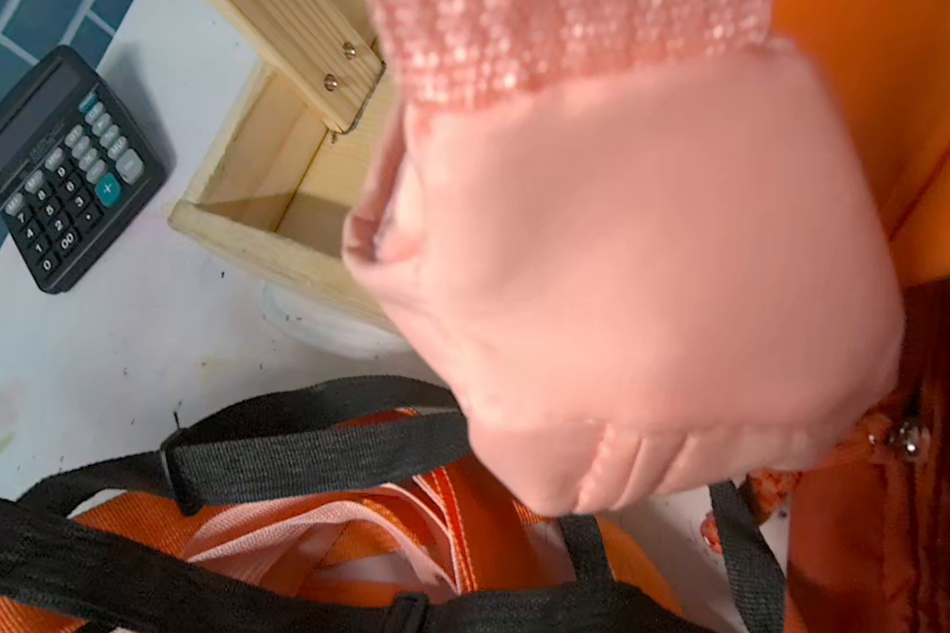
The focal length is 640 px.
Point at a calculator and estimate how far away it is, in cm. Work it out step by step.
Pixel: (60, 155)
Opposite edges: (2, 216), (129, 114)
Size in pixels = √((129 - 2)² + (216 - 114)²) = 163 px
True size ≈ 11.8 cm
Distance from the camera = focal length × true size / size in pixels = 640 × 11.8 / 163 = 46.3 cm
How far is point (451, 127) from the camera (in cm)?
5.5
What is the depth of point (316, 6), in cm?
33.8
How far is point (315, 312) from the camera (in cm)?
36.2
